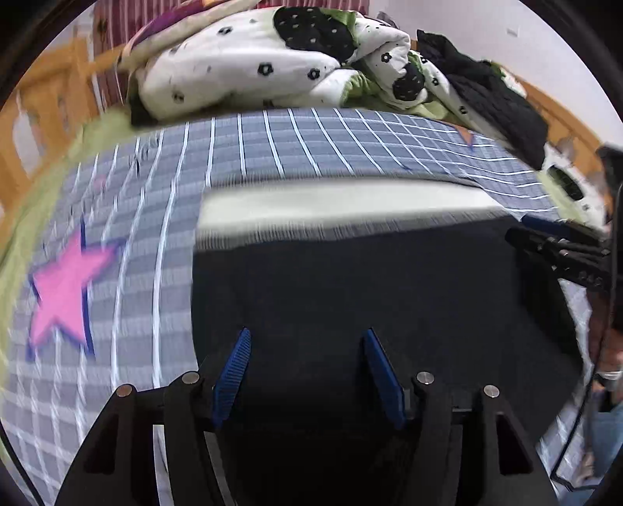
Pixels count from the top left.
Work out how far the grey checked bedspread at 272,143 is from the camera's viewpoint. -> About 29.5 cm
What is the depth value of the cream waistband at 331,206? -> About 15.3 cm
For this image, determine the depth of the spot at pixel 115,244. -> About 18.7 cm
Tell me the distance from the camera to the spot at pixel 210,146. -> About 28.4 cm
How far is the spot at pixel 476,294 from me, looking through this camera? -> About 13.5 cm
